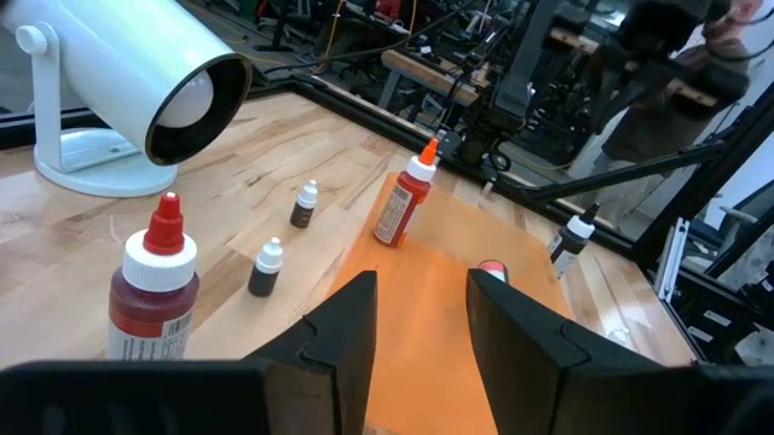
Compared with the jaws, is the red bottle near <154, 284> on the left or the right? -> left
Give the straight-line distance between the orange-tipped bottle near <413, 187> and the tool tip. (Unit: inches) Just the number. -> 11.2
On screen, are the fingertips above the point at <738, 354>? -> yes
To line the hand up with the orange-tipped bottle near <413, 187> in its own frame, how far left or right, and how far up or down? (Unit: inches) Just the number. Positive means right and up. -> (0.5, -1.8)
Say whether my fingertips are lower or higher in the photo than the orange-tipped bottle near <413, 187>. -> lower
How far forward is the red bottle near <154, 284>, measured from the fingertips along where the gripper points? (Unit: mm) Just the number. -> 46
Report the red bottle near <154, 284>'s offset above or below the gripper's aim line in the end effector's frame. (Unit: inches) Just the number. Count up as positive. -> -0.9
